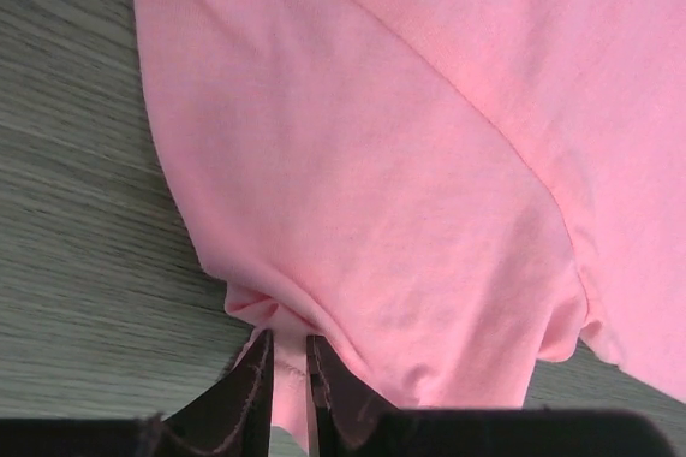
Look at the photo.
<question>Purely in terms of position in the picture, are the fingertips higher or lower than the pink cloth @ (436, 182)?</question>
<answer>lower</answer>
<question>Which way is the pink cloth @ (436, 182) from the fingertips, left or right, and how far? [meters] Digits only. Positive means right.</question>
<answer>+0.046</answer>
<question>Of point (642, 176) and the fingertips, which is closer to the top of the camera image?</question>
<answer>point (642, 176)</answer>
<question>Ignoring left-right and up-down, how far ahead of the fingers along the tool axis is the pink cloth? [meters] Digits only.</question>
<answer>0.037</answer>
